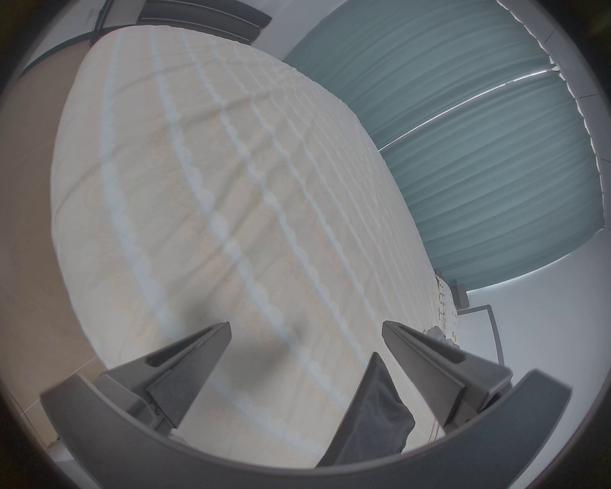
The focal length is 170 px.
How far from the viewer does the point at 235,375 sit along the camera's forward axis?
110 millimetres

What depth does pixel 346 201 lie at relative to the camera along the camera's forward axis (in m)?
0.34

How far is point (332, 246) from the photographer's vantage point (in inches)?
9.99

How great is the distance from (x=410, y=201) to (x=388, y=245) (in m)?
1.26

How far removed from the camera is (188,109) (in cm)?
14.3

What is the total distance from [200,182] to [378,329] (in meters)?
0.36

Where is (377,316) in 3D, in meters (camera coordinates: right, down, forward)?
(0.139, 0.139, 0.287)

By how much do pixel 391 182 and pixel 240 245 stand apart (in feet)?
3.36

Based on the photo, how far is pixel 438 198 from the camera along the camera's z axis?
47.41 inches

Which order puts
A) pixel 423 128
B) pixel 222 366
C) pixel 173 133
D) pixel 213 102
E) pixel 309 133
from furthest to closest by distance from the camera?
pixel 423 128
pixel 309 133
pixel 213 102
pixel 173 133
pixel 222 366

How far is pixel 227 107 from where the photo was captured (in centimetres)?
18.6

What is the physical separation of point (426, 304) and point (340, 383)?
70.8 cm

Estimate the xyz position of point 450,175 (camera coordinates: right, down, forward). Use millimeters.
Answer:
(1251, -590, 1066)

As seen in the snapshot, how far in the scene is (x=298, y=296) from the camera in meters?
0.18

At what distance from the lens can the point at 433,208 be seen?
1.26 m

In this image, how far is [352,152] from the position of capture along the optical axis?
51.2 centimetres

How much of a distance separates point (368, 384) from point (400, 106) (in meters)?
1.81

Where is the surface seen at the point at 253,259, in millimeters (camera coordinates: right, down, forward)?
(-51, 14, 158)

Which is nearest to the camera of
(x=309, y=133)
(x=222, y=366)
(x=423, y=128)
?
(x=222, y=366)

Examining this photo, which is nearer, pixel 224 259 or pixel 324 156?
pixel 224 259

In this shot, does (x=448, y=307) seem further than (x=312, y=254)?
Yes

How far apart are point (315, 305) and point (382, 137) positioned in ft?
5.45

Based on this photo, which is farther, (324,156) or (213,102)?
(324,156)
